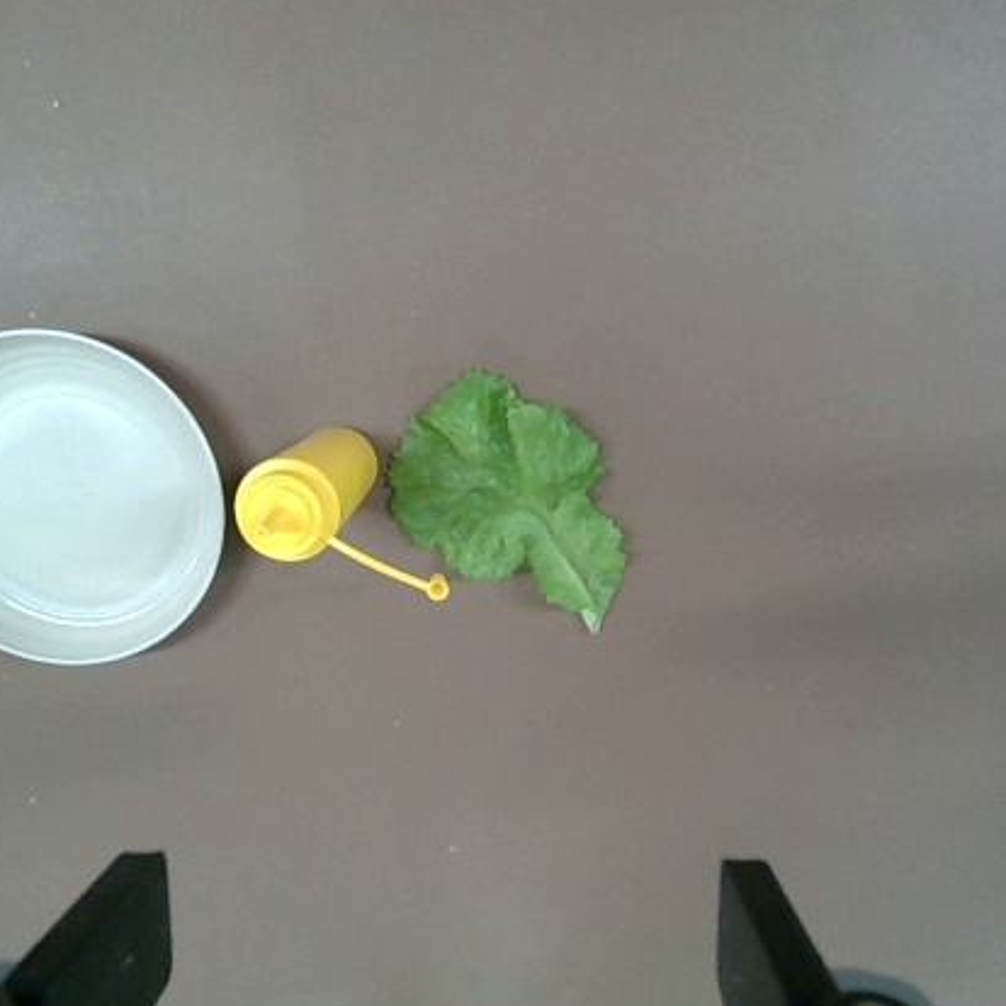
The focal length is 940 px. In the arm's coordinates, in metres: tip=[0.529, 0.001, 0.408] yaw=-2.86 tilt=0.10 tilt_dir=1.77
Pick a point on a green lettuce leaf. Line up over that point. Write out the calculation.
Green lettuce leaf: at (494, 472)
Spot straight below the gripper: (494, 494)
Gap right in the picture ≈ 0.000 m
Gap up in the picture ≈ 0.012 m
Picture right, in the arm's axes = (cos(yaw), sin(yaw)) = (cos(-2.86), sin(-2.86)) = (-0.961, -0.278)
Picture up, in the arm's axes = (-sin(yaw), cos(yaw)) = (0.278, -0.961)
Move = gap right × picture right + gap up × picture up = 0.000 × (-0.961, -0.278) + 0.012 × (0.278, -0.961) = (0.003, -0.012) m
New position = tip + move = (0.529, 0.001) + (0.003, -0.012) = (0.532, -0.011) m
Length of the move = √(0.003² + (-0.012)²) = 0.012 m
Lined up before the move (within 0.02 m)? 0.012 < 0.02, so yes
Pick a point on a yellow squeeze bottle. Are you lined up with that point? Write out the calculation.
Yellow squeeze bottle: at (300, 496)
Spot straight below the gripper: (494, 494)
Gap right in the picture ≈ -0.082 m
Gap up in the picture ≈ 0.023 m
Picture right, in the arm's axes = (cos(yaw), sin(yaw)) = (cos(-2.86), sin(-2.86)) = (-0.961, -0.278)
Picture up, in the arm's axes = (-sin(yaw), cos(yaw)) = (0.278, -0.961)
Move = gap right × picture right + gap up × picture up = -0.082 × (-0.961, -0.278) + 0.023 × (0.278, -0.961) = (0.085, 0.001) m
New position = tip + move = (0.529, 0.001) + (0.085, 0.001) = (0.614, 0.002) m
Length of the move = √(0.085² + 0.001²) = 0.085 m
Lined up (within 0.02 m)? 0.085 ≥ 0.02, so no
